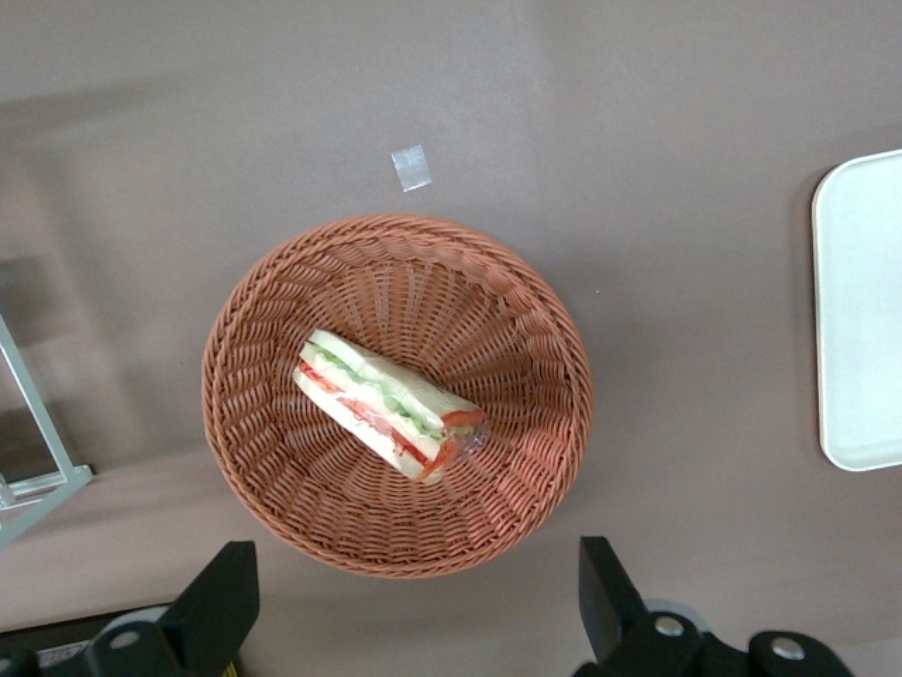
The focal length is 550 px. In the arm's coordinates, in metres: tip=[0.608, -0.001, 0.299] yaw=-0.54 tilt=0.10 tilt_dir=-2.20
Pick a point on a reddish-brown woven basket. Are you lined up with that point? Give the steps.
Reddish-brown woven basket: pixel (427, 292)
Going straight down, the gripper lands at: (440, 317)
Gap right in the image: about -0.010 m
Gap up in the image: about 0.021 m
Image right, in the arm's axes = (cos(yaw), sin(yaw)) = (cos(-0.54), sin(-0.54)) = (0.858, -0.514)
Image up, in the arm's axes = (-sin(yaw), cos(yaw)) = (0.514, 0.858)
Move = gap right * image right + gap up * image up = -0.010 * (0.858, -0.514) + 0.021 * (0.514, 0.858) = (0.002, 0.023) m
Goal = tip + move = (0.608, -0.001) + (0.002, 0.023) = (0.610, 0.022) m
Distance to move = sqrt(0.002^2 + 0.023^2) = 0.023 m
Lined up (within 0.02 m)? 0.023 >= 0.02, so no
